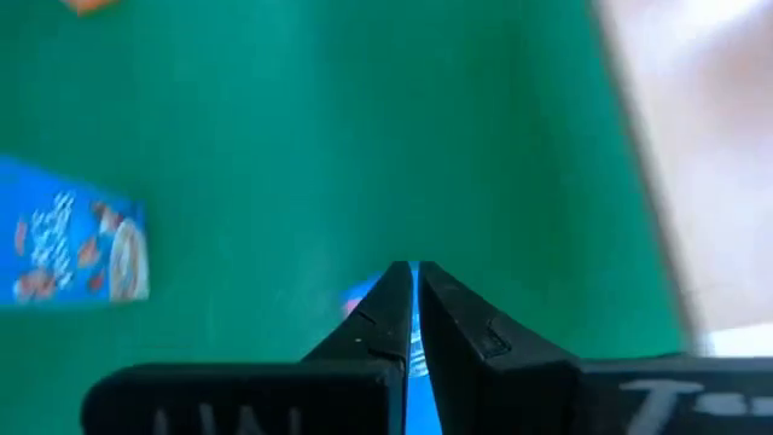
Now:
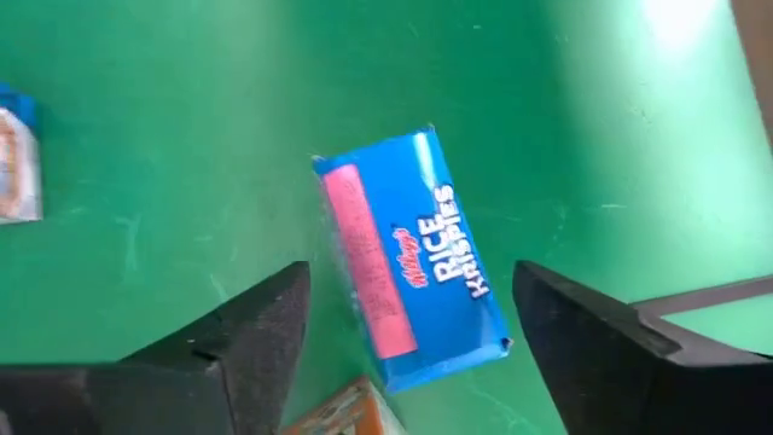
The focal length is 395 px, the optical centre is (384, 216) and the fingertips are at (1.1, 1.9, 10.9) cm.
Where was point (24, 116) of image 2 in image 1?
[139, 224]
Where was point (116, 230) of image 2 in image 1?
[200, 303]
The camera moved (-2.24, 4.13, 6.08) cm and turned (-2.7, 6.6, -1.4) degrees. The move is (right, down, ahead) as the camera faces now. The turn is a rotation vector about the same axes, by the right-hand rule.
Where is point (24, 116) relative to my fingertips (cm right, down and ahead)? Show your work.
Same point in image 1: (139, 224)
Lens distortion: small
Corrected for the turn = (139, 224) rotated by (2.7, -6.6, 1.4) degrees = (71, 198)
Shift in y = 198 - 116 = 82 px
Pixels from centre = 198 - 216 = -18 px
Depth = (focal length · move down - pixels from centre · move ahead) / shift = (395 · 4.13 - (-18) · 6.08) / 82 = (1631.35 - (-109.44)) / 82 = 1740.79 / 82 = 21.2 cm
Right of the camera ≈ -19.6 cm
Down from the camera ≈ -5.4 cm
Offset = (right, down, depth) - fingertips = (-19.6, -5.4, 21.2) - (1.1, 1.9, 10.9) = (-20.7, -7.3, 10.3) cm
Is that point where the fingertips would close? no
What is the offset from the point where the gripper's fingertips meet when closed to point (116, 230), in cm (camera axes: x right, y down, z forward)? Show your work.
Same point in image 1: (200, 303)
Lens distortion: small
Corrected for the turn = (200, 303) rotated by (2.7, -6.6, 1.4) degrees = (141, 283)
Shift in y = 283 - 230 = 53 px
Pixels from centre = 283 - 216 = 67 px
Depth = (focal length · move down - pixels from centre · move ahead) / shift = (395 · 4.13 - 67 · 6.08) / 53 = (1631.35 - 407.36) / 53 = 1223.99 / 53 = 23.1 cm
Right of the camera ≈ -15.9 cm
Down from the camera ≈ 0.8 cm
Offset = (right, down, depth) - fingertips = (-15.9, 0.8, 23.1) - (1.1, 1.9, 10.9) = (-17.0, -1.1, 12.2) cm
Is that point where the fingertips would close? no
